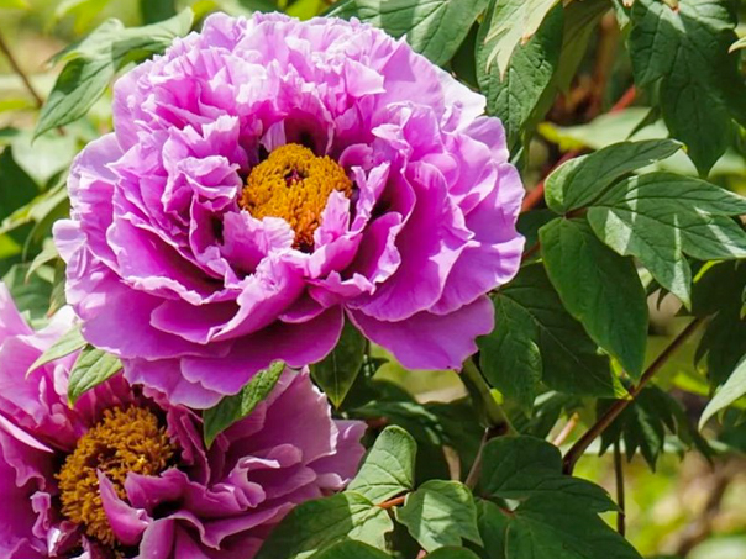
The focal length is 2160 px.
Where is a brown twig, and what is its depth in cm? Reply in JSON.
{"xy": [628, 399], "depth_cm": 79.6}
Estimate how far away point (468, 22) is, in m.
0.798
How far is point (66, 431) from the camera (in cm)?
80.1
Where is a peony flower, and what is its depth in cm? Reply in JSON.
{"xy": [96, 522], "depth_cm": 78.3}
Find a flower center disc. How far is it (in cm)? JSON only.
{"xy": [113, 460], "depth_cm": 78.6}
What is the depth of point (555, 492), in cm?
76.0
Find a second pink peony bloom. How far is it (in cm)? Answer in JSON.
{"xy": [289, 206], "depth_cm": 73.8}
